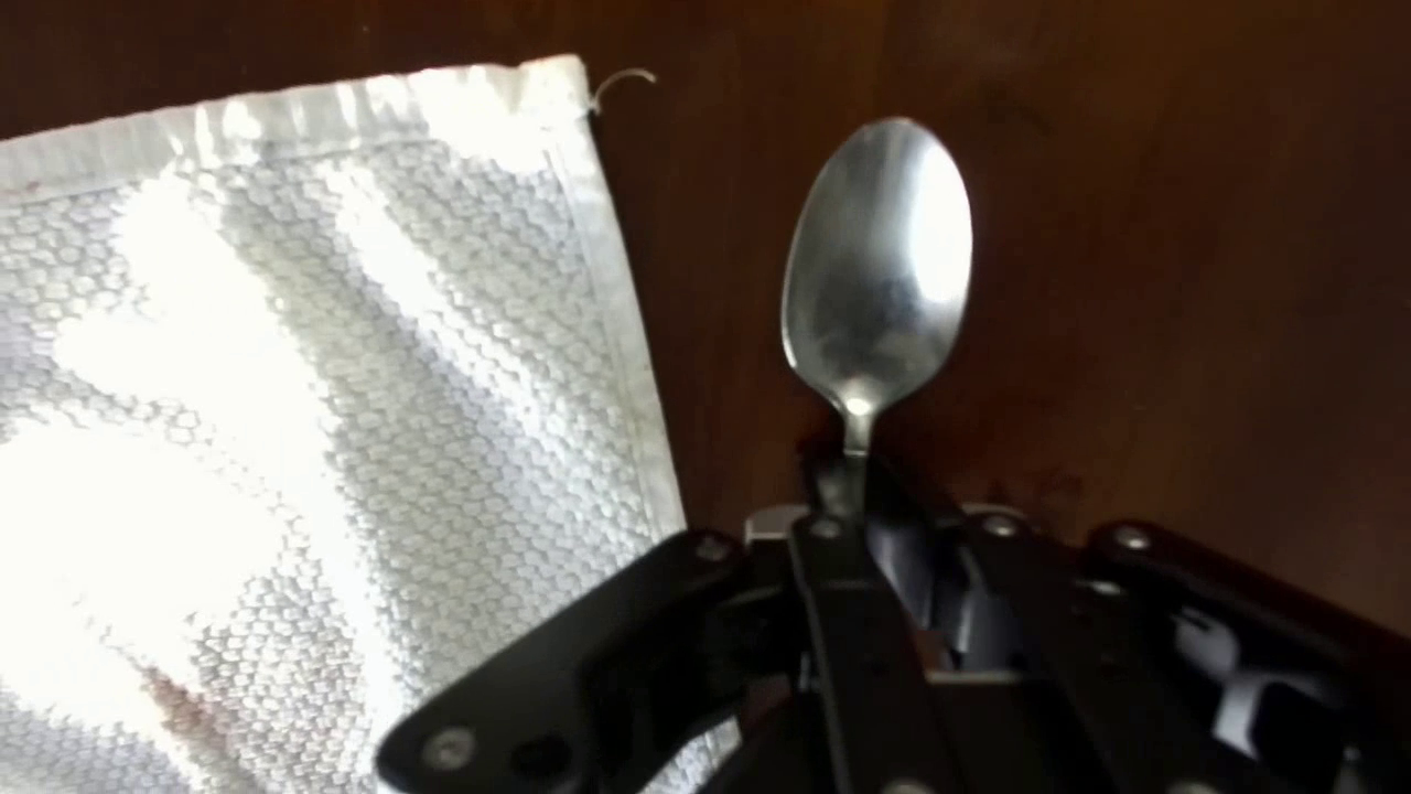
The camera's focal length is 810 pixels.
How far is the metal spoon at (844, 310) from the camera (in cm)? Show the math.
Actual size ≈ 3.4 cm
Edges: (784, 296), (955, 337)
Size in the image = √((955 - 784)² + (337 - 296)²) = 176 px
Distance from the camera = focal length × actual size / size in the image = 810 × 3.4 / 176 = 15.6 cm
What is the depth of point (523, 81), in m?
0.152
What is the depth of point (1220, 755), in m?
0.074
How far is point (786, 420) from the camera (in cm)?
17.1
